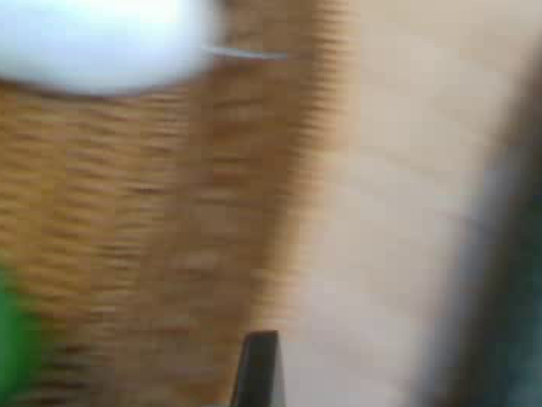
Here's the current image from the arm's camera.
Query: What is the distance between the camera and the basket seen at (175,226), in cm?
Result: 27.9
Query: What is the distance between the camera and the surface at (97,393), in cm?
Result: 26.8
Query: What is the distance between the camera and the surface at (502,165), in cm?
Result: 32.5
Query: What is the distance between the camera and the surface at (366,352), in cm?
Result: 30.5
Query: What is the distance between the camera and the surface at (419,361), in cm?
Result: 30.7
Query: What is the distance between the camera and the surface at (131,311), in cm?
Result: 27.4
